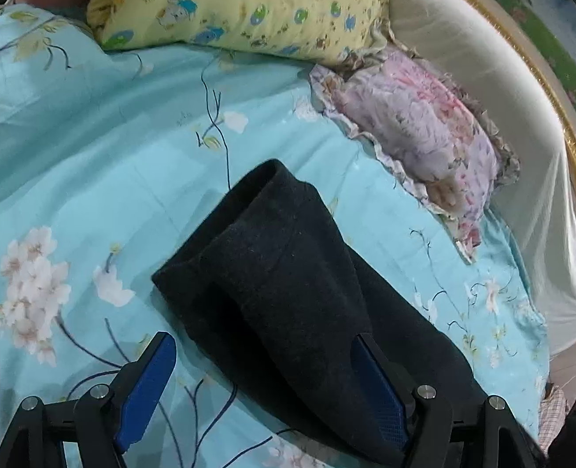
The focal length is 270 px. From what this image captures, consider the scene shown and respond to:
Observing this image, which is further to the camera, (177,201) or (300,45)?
(300,45)

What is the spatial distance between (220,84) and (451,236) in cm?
44.8

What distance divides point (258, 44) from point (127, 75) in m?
0.182

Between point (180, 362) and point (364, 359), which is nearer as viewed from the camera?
point (364, 359)

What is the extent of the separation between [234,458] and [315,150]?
0.315 meters

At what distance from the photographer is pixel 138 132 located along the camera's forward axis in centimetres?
19.3

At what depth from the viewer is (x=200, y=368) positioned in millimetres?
138

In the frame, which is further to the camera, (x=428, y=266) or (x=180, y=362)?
(x=428, y=266)

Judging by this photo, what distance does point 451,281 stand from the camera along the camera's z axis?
1.231 ft

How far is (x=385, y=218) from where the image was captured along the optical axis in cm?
33.8

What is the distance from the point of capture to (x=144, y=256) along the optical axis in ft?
0.507

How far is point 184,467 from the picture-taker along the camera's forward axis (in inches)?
3.99

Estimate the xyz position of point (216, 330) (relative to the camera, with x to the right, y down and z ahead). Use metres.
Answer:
(-0.040, 0.053, 0.140)

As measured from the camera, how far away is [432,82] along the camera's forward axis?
0.414 m

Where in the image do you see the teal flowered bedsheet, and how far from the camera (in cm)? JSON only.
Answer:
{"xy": [62, 156], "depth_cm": 14.3}

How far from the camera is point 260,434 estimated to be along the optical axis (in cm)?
13.4

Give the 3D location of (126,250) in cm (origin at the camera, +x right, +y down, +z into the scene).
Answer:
(-10.1, 0.8, 14.9)

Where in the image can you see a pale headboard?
(489, 77)

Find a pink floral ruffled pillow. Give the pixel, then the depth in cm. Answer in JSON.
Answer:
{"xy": [422, 139], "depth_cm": 40.9}

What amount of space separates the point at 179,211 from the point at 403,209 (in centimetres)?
31.6

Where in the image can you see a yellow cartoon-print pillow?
(242, 7)
